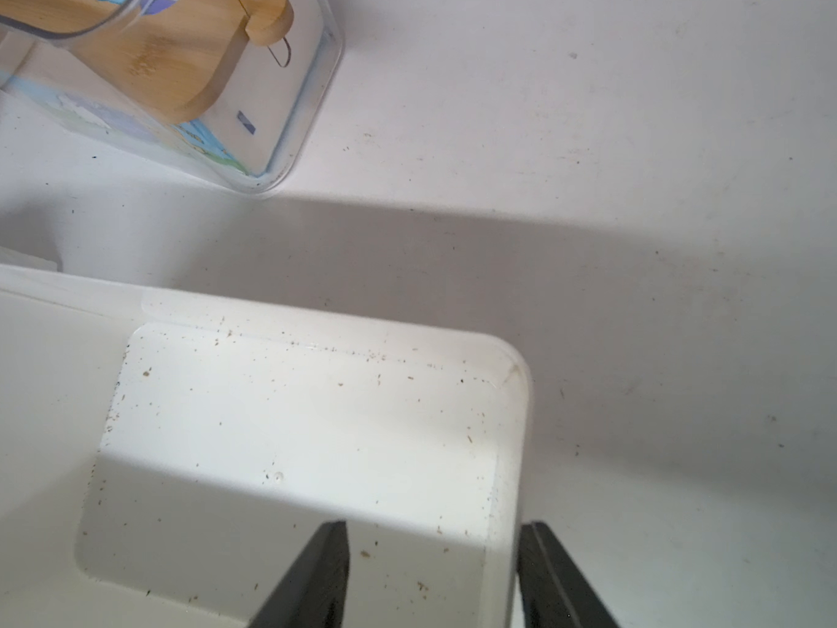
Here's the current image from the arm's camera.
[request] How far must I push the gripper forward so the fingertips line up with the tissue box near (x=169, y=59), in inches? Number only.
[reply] 5.2
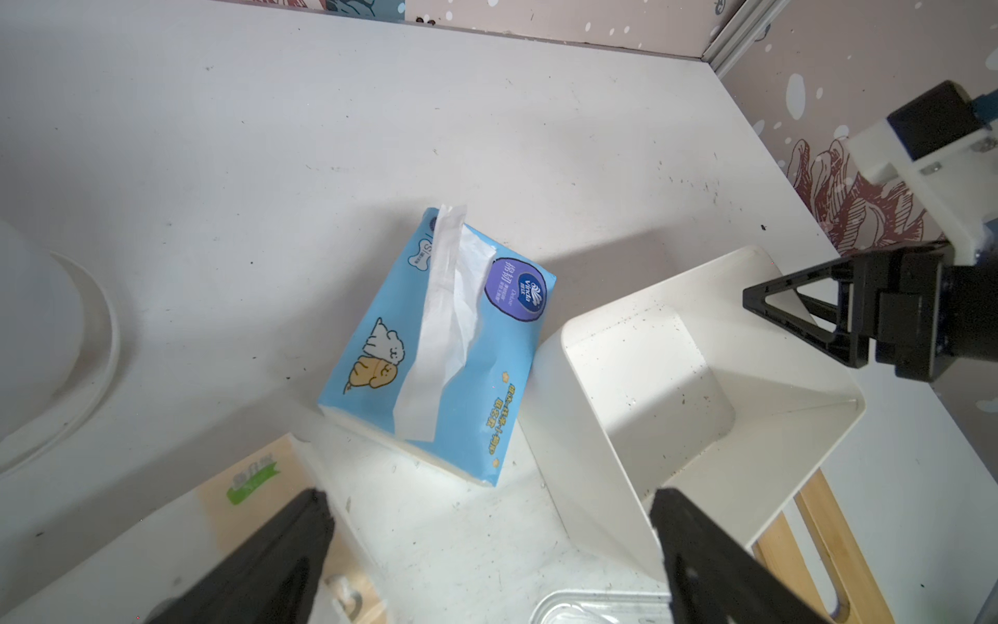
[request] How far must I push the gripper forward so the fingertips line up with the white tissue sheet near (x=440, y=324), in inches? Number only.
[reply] 3.2
